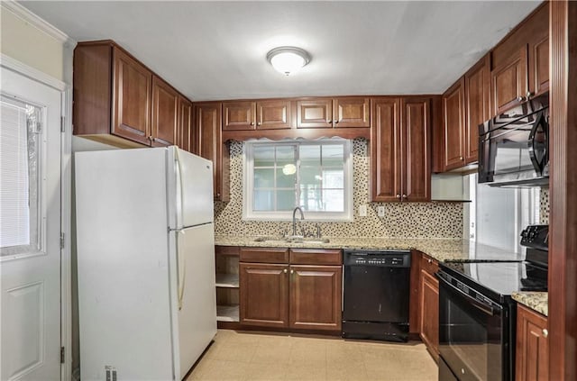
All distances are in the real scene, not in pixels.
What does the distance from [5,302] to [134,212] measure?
2.60 ft

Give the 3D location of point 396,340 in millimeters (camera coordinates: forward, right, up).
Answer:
(2789, 979, -1369)

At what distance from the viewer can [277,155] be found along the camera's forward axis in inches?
143

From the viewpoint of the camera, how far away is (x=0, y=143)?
168cm

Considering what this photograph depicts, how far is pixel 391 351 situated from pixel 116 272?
7.46 feet

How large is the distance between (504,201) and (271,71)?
2.18m

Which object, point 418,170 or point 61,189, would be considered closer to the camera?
point 61,189

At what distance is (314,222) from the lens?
137 inches

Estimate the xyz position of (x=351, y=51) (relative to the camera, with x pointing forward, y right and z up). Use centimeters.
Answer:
(219, 45, 99)

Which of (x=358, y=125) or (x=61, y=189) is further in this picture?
(x=358, y=125)

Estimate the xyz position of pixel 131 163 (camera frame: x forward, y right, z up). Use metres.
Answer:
(2.05, -1.05, 0.18)

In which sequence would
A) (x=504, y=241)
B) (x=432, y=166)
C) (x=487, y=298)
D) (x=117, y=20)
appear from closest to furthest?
(x=487, y=298), (x=117, y=20), (x=504, y=241), (x=432, y=166)

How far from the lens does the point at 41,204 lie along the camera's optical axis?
1.92m

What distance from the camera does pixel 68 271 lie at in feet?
6.80

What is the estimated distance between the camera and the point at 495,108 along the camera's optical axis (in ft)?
6.95

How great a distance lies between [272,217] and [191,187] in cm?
143

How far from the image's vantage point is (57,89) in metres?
1.99

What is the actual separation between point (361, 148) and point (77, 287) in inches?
113

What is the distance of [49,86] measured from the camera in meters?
1.93

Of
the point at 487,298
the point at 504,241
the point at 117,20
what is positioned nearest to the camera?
the point at 487,298

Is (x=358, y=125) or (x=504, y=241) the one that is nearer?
(x=504, y=241)

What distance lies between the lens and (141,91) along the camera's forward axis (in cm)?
239

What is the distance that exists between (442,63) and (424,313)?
2055mm
